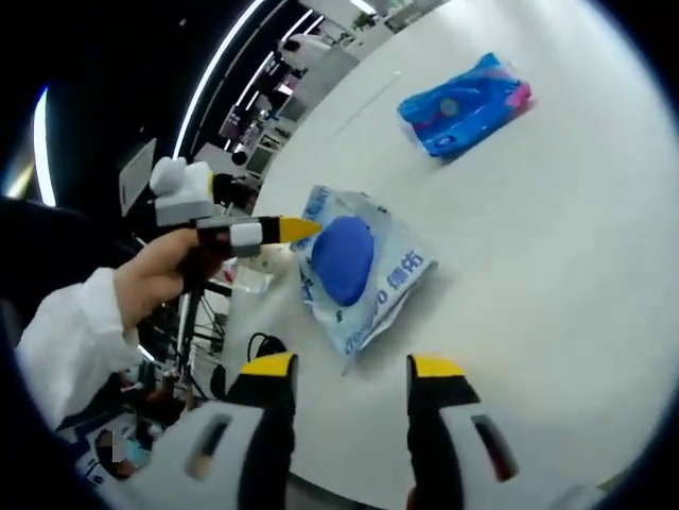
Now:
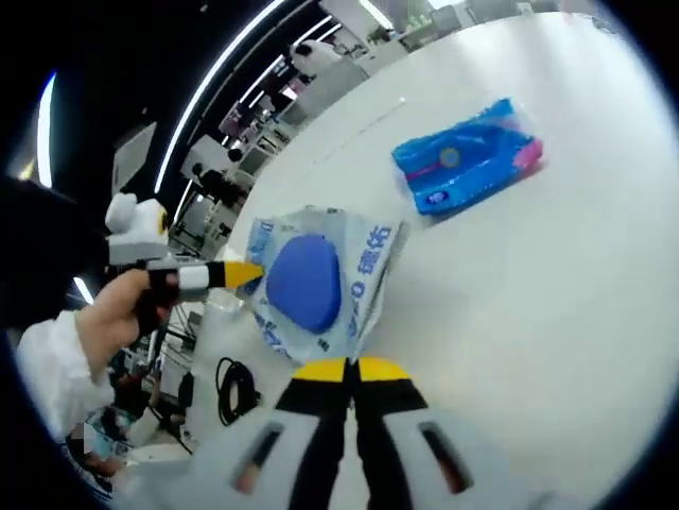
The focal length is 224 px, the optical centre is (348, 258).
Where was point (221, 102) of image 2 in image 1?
[217, 108]
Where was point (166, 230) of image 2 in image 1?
moved
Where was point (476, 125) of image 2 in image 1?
[469, 78]
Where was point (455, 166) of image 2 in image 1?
[455, 114]
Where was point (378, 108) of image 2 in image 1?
[376, 85]
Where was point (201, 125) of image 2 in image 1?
[200, 135]
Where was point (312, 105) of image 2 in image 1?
[309, 96]
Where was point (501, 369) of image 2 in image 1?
[533, 273]
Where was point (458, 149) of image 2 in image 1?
[456, 99]
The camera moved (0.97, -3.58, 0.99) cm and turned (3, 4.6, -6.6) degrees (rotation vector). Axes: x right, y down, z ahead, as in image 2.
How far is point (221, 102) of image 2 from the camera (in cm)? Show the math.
In image 1: (217, 108)
Lens distortion: too large to triangulate
Estimated depth ~ 343.5 cm
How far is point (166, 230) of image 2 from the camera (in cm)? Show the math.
In image 1: it moved, so can't triangulate
Estimated depth ~ 19.2 cm
